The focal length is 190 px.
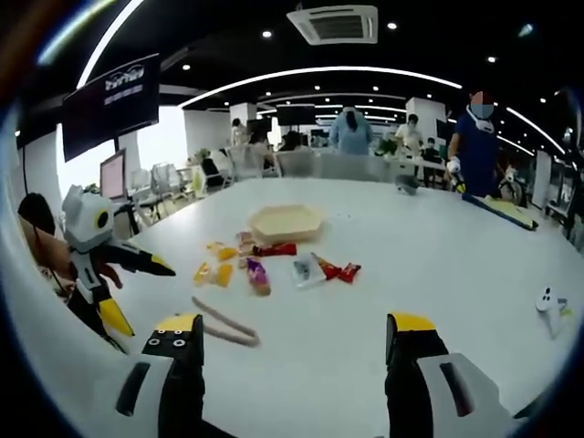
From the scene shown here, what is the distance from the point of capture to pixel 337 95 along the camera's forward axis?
484.1cm

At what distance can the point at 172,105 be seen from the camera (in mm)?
3732

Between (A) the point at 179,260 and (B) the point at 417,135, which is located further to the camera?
(B) the point at 417,135

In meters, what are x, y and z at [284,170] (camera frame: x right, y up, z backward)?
(-0.131, 0.636, -2.124)

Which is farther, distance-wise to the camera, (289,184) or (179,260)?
(289,184)

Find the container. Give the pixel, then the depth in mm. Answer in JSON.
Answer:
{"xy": [286, 222], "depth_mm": 554}

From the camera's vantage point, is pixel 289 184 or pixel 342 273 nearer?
pixel 342 273

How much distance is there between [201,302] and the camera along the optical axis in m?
0.284

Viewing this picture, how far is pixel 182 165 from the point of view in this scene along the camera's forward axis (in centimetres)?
431.4

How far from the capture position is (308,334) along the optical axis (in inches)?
9.19

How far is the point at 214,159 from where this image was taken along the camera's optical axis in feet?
10.497

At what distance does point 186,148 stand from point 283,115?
366.2 centimetres

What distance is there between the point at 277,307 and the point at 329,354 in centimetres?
11.4

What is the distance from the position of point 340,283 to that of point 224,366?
234 millimetres

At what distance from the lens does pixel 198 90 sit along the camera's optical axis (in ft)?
11.602

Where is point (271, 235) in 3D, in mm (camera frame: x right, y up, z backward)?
(-55, -22, -436)

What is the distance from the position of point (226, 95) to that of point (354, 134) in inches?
183.20

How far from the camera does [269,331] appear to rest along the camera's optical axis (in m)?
0.240
